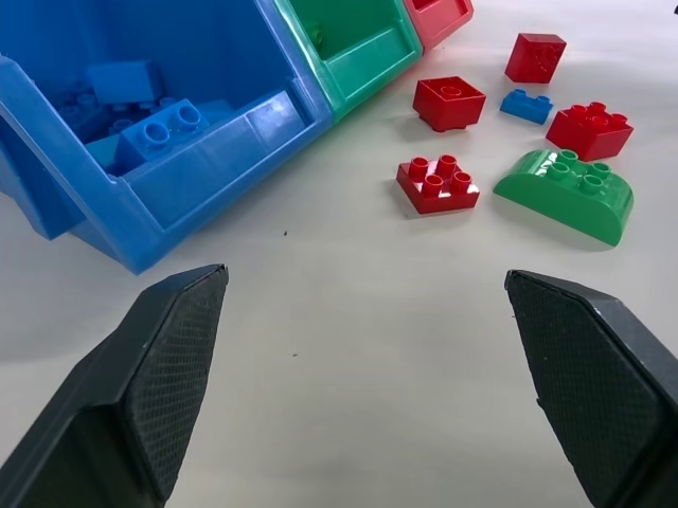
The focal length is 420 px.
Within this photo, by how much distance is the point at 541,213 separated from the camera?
0.689 ft

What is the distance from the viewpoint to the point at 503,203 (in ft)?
0.703

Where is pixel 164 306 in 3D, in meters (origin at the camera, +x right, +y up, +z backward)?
(-0.030, -0.009, -0.071)

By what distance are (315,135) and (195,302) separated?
0.429 feet

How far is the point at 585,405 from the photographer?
0.233 ft

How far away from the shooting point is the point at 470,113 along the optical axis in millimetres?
258

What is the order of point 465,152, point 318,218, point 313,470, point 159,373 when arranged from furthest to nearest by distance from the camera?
point 465,152
point 318,218
point 313,470
point 159,373

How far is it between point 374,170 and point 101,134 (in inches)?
5.66

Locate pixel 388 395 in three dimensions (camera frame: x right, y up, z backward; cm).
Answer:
(1.6, -4.4, -13.0)

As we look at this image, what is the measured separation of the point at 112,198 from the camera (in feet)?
0.412

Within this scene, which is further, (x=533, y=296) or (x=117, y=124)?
(x=117, y=124)

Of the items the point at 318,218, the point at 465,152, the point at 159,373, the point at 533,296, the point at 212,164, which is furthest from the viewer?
the point at 465,152

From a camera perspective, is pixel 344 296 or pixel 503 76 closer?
pixel 344 296

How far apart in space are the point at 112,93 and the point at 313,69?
0.105 metres

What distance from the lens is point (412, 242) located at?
0.188m

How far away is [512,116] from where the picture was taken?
28.9cm

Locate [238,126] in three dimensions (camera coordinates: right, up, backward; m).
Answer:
(-0.040, 0.051, -0.165)

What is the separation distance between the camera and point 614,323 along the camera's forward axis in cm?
6.9

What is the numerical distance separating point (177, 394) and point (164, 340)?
0.036ft

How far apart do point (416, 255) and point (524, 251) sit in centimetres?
5.2

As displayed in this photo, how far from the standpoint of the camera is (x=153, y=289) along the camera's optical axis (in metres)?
0.078

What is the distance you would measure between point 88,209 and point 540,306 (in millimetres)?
124
